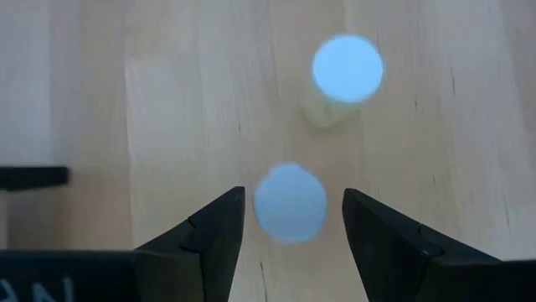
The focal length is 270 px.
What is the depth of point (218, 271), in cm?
7.2
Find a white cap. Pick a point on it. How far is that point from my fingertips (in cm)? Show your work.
Where the fingertips would meet: at (295, 200), depth ~ 11.0 cm
White cap: at (347, 70), depth ~ 9.9 cm
Ahead = object depth - fingertip depth = 9.9 - 11.0 = -1.1 cm
Right of the fingertips ~ 1.8 cm
Down from the fingertips ~ -4.9 cm
Distance = sqrt(ahead**2 + right**2 + down**2) = sqrt((-1.1)**2 + 1.8**2 + (-4.9)**2) = 5.3 cm
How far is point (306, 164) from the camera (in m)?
0.158
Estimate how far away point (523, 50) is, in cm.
16.0
